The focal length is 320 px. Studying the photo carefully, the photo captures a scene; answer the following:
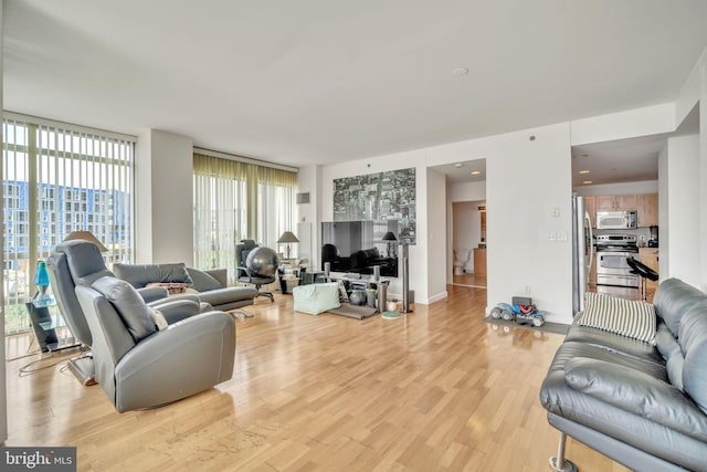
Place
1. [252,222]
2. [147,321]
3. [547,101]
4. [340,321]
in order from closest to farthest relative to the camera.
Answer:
[147,321]
[547,101]
[340,321]
[252,222]

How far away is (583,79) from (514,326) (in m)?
3.01

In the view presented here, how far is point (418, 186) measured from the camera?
5902 mm

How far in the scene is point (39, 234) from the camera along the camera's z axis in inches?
166

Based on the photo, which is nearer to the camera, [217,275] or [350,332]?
[350,332]

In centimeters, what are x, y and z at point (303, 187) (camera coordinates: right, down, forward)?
(-117, -113, 752)

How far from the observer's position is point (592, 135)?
4.25 meters

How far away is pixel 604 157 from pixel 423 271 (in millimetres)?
3512

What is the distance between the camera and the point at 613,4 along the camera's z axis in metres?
2.14

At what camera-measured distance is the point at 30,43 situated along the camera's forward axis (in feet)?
8.50

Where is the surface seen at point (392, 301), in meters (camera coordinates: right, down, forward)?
(0.70, 1.16, 5.73)

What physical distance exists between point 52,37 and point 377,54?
8.35 feet

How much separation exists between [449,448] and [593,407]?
806 millimetres

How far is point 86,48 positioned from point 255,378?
10.1 feet

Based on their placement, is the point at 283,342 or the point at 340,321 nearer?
the point at 283,342

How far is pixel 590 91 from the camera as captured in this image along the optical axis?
3434mm

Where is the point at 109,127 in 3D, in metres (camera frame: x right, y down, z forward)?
(-3.51, -1.56, 4.66)

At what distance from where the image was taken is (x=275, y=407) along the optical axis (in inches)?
91.4

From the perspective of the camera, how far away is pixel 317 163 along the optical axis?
7078 millimetres

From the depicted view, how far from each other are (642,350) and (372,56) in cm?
298

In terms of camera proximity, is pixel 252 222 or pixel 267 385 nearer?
pixel 267 385

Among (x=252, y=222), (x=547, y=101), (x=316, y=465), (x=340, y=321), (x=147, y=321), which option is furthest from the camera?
(x=252, y=222)

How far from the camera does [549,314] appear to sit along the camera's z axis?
14.9 feet
